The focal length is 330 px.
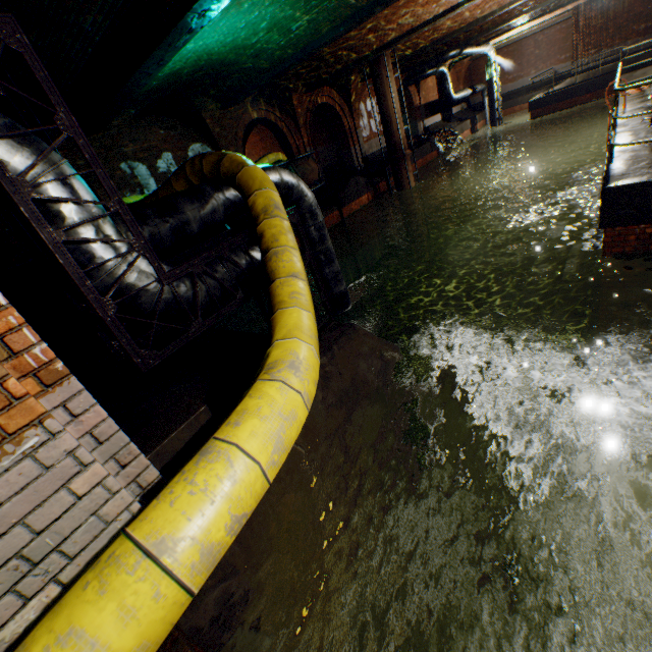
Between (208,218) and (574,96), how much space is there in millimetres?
29374

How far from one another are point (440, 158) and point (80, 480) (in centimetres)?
2842

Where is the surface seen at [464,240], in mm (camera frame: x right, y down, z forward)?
(8138, -5015, 19219)

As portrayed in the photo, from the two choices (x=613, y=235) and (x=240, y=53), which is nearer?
(x=613, y=235)

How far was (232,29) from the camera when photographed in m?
7.09

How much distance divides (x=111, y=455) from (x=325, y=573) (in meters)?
1.35

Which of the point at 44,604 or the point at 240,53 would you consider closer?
the point at 44,604

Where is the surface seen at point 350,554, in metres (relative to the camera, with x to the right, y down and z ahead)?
(0.15, 1.35, 1.92)

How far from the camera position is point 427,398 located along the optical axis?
2.76 meters

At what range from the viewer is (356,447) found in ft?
8.25

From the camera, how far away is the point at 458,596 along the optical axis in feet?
5.62

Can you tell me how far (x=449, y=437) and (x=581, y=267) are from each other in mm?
13086

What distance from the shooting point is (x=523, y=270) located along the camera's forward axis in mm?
14125

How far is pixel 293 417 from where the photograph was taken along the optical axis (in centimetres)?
188

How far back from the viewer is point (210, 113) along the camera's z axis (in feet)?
37.9

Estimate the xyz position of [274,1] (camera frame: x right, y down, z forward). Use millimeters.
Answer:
(-1045, -6590, 6621)

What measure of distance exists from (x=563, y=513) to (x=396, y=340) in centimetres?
1095

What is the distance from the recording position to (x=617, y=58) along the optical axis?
71.4 ft

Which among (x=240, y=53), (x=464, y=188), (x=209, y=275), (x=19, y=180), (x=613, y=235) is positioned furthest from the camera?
(x=464, y=188)

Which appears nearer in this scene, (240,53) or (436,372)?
(436,372)

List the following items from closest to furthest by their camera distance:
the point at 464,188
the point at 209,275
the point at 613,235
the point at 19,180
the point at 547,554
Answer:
the point at 547,554
the point at 19,180
the point at 209,275
the point at 613,235
the point at 464,188

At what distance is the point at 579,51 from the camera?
22.6m

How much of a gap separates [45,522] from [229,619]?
1.16 metres
